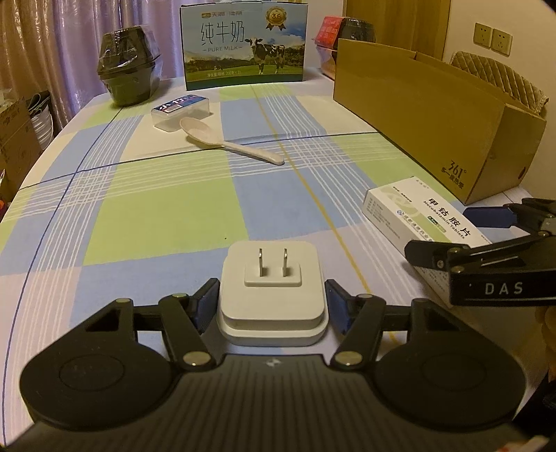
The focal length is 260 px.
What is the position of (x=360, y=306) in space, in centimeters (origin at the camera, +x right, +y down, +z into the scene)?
(3.6, 3.5, 10.0)

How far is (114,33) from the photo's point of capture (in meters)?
0.335

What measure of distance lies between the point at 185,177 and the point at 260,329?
0.654 feet

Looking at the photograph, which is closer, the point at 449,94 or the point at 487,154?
the point at 487,154

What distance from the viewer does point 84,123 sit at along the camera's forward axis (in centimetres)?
41.2

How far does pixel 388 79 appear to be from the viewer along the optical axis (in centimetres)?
30.7

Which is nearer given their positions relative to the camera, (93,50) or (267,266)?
(267,266)

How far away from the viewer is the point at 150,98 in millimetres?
484

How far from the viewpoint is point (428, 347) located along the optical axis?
0.186 feet

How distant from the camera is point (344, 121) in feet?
1.290

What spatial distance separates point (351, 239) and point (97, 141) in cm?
41.3

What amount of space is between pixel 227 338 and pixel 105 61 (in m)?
0.542

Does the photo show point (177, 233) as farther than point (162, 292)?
Yes

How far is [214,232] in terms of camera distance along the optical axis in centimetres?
21.2

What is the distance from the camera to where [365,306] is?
91 mm

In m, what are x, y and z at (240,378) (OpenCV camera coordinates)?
(-0.008, 0.037, 0.053)
